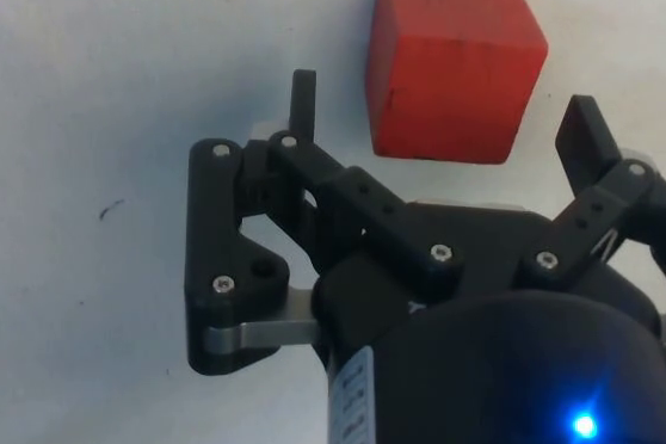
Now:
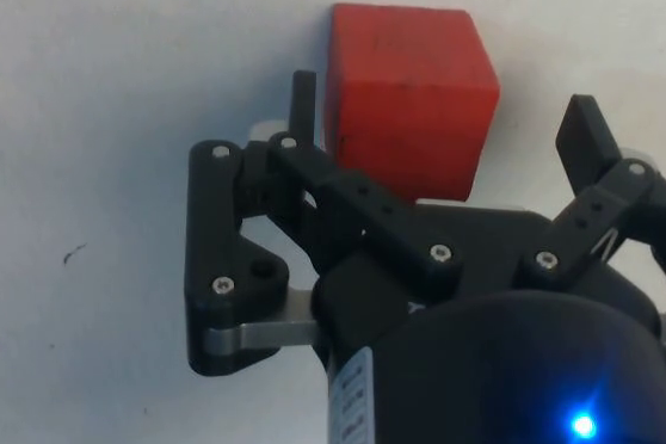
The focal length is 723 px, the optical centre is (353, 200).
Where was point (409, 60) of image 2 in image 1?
[460, 18]
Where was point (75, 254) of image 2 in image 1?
[113, 209]
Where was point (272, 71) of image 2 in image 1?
[318, 30]
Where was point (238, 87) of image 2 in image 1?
[283, 46]
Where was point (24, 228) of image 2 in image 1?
[63, 181]
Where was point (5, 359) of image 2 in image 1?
[32, 315]
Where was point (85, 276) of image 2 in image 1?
[118, 233]
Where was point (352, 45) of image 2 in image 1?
[404, 3]
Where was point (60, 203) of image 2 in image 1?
[100, 157]
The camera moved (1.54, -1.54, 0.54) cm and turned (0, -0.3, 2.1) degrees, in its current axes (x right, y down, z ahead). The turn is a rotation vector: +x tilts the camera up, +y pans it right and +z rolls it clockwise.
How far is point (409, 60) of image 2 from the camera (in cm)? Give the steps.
Match in image 1: (460, 18)
Lens distortion: small
With the camera's turn undone = (460, 18) rotated by (0, 0.3, -2.1) degrees = (457, 14)
Parallax in x = 457 − 409 = 48 px
Pixels from centre = 457 − 353 = 104 px
Depth = (focal length × move right − pixels from centre × move ahead) / parallax = (723 × 1.54 − 104 × 0.54) / 48 = (1113.42 − 56.16) / 48 = 1057.26 / 48 = 22.0 cm
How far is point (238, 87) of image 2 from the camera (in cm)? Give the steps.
Match in image 1: (283, 46)
Lens distortion: small
With the camera's turn undone = (283, 46) rotated by (0, 0.3, -2.1) degrees = (281, 49)
Parallax in x = 281 − 238 = 43 px
Pixels from centre = 281 − 353 = -72 px
Depth = (focal length × move right − pixels from centre × move ahead) / parallax = (723 × 1.54 − (-72) × 0.54) / 43 = (1113.42 − (-38.88)) / 43 = 1152.3 / 43 = 26.8 cm
